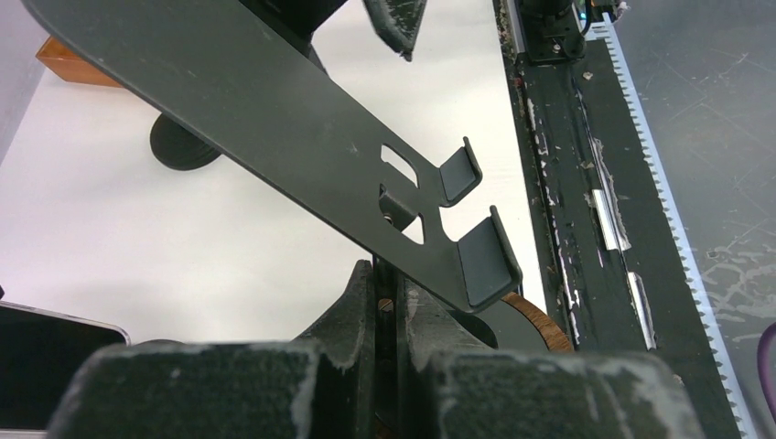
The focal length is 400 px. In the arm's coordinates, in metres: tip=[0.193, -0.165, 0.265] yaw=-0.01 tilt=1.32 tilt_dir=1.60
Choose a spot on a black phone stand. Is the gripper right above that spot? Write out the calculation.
Black phone stand: at (274, 119)
Spot straight below the gripper: (389, 270)
Error right in the picture ≈ -0.013 m
Error up in the picture ≈ 0.011 m
Picture right, in the arm's axes = (cos(yaw), sin(yaw)) = (cos(-0.01), sin(-0.01)) = (1.000, -0.010)
Picture up, in the arm's axes = (-sin(yaw), cos(yaw)) = (0.010, 1.000)
Move = error right × picture right + error up × picture up = -0.013 × (1.000, -0.010) + 0.011 × (0.010, 1.000) = (-0.013, 0.011) m
Target = tip + move = (0.193, -0.165) + (-0.013, 0.011) = (0.180, -0.154) m
Length of the move = √((-0.013)² + 0.011²) = 0.017 m
Lined up (within 0.02 m)? 0.017 < 0.02, so yes
